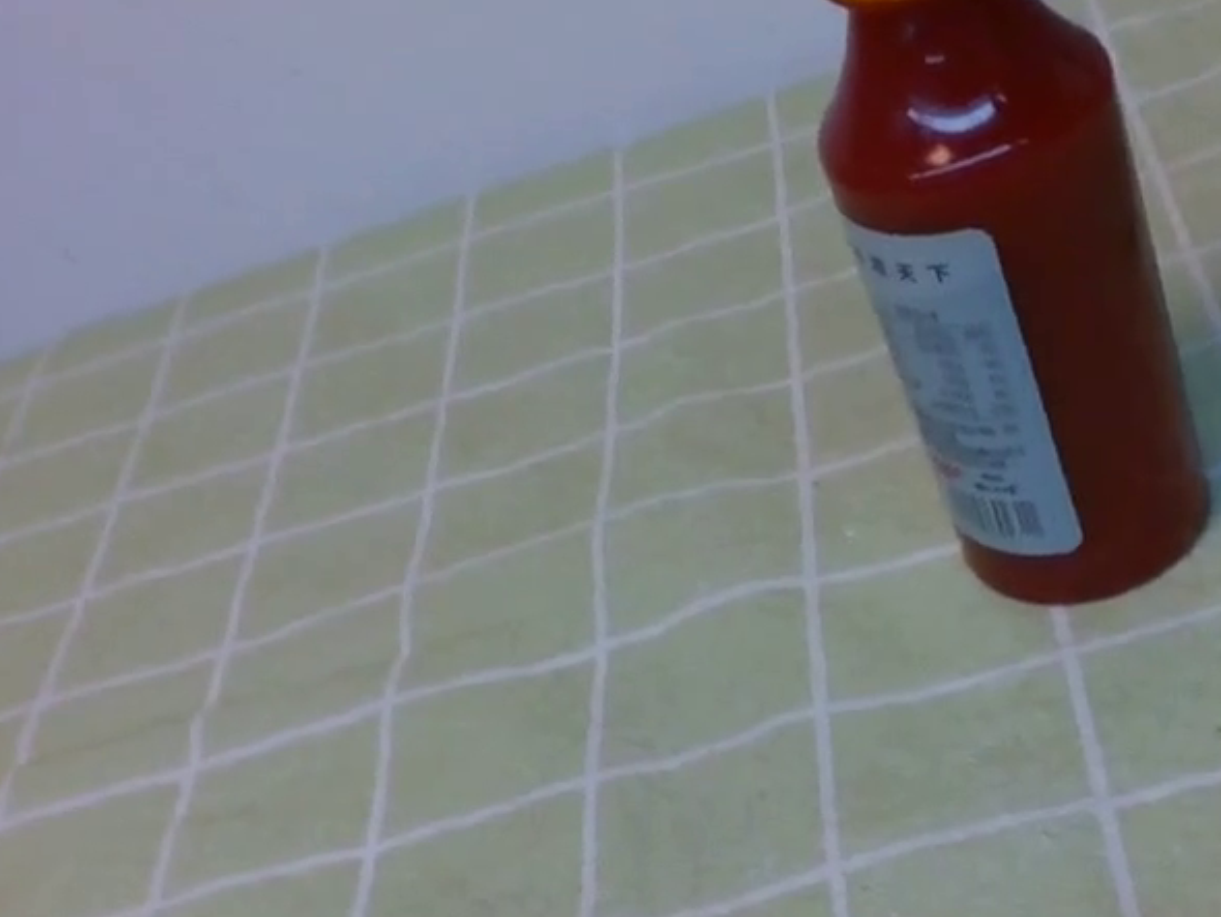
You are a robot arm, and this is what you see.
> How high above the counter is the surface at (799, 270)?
0 mm
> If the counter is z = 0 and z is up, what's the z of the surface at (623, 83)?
17 mm
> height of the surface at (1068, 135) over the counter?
91 mm
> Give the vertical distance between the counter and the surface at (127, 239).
22 mm
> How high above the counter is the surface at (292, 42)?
60 mm
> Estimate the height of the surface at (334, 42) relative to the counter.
56 mm
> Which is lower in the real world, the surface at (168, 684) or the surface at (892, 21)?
the surface at (168, 684)
